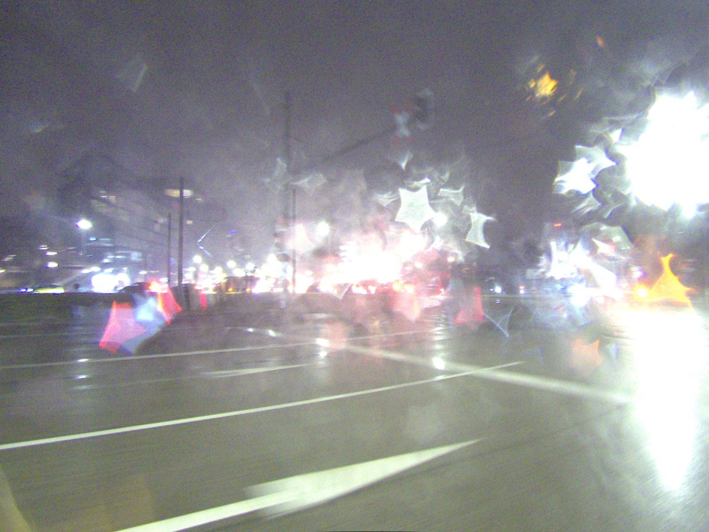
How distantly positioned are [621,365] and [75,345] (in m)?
10.4

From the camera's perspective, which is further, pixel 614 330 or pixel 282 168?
pixel 282 168

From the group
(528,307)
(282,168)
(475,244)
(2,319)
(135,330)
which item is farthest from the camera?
(475,244)

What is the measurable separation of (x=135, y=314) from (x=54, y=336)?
3.50 m

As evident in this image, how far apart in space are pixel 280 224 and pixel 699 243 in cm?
4679

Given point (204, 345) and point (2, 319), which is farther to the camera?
point (2, 319)

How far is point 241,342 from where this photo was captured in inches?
376

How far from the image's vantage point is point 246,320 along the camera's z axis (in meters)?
13.6

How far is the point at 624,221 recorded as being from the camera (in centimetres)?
3734

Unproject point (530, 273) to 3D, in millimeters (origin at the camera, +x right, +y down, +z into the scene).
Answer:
(18617, 775, 45372)

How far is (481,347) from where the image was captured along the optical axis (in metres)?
8.99

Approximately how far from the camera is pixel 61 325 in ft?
38.5

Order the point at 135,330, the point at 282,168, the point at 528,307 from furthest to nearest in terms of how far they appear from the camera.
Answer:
the point at 528,307 > the point at 282,168 > the point at 135,330

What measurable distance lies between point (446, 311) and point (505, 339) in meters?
7.15

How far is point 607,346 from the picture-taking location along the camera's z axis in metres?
9.16

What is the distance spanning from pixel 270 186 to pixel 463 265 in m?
38.4

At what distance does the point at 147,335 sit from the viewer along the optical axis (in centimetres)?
1053

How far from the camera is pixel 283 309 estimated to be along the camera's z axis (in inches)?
665

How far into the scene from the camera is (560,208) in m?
44.0

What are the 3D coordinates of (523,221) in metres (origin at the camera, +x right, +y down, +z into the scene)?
(17.85, -4.50, 45.46)

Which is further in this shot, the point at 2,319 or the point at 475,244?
the point at 475,244

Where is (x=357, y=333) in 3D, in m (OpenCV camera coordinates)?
(0.09, 1.62, 10.93)

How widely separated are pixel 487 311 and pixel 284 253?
337 inches
